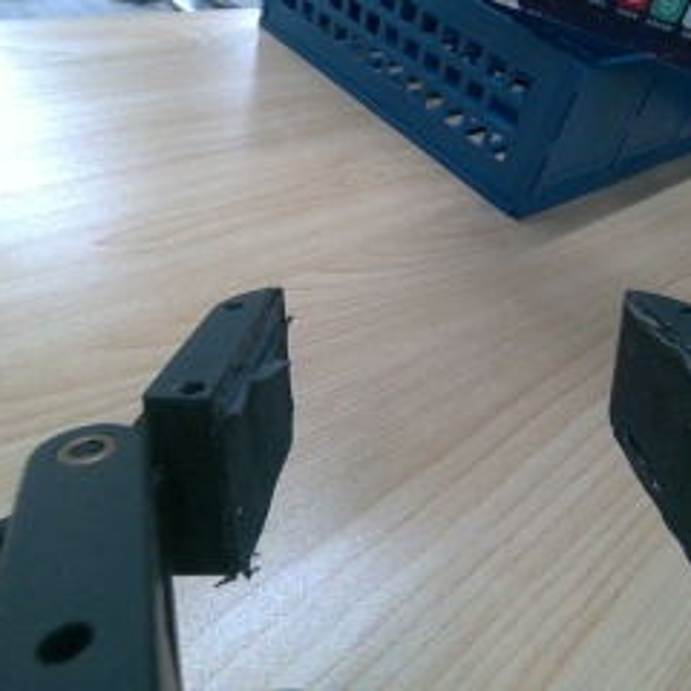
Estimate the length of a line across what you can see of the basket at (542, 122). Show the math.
Physical span ≈ 27.6 cm
Edge pixels: (276, 36), (657, 161)
Apparent span = √((657 − 276)² + (161 − 36)²) = 401 px
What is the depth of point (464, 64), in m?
0.336
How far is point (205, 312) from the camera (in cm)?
24.6
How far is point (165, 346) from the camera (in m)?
0.230
